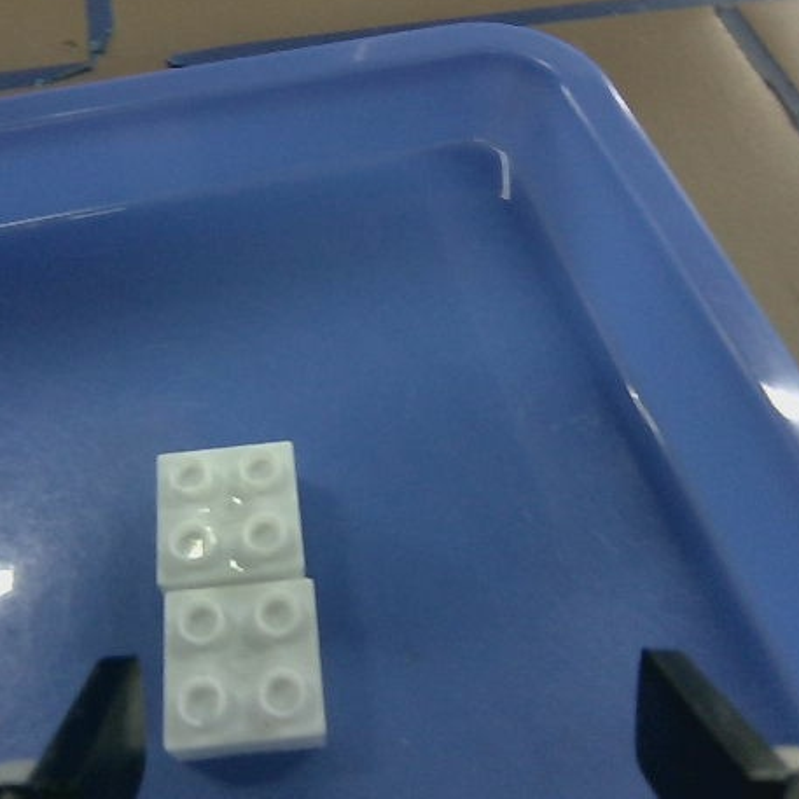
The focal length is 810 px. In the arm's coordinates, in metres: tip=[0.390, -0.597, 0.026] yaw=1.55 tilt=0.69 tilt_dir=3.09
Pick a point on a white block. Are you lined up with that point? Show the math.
White block: at (242, 686)
Going straight down, the gripper lands at: (378, 705)
Gap right in the image: about -0.028 m
Gap up in the image: about 0.000 m
Image right, in the arm's axes = (cos(yaw), sin(yaw)) = (cos(1.55), sin(1.55)) = (0.021, 1.000)
Image up, in the arm's axes = (-sin(yaw), cos(yaw)) = (-1.000, 0.021)
Move = gap right * image right + gap up * image up = -0.028 * (0.021, 1.000) + 0.000 * (-1.000, 0.021) = (-0.001, -0.028) m
Goal = tip + move = (0.390, -0.597) + (-0.001, -0.028) = (0.389, -0.625) m
Distance to move = sqrt((-0.001)^2 + (-0.028)^2) = 0.028 m
Lined up (within 0.02 m)? 0.028 >= 0.02, so no
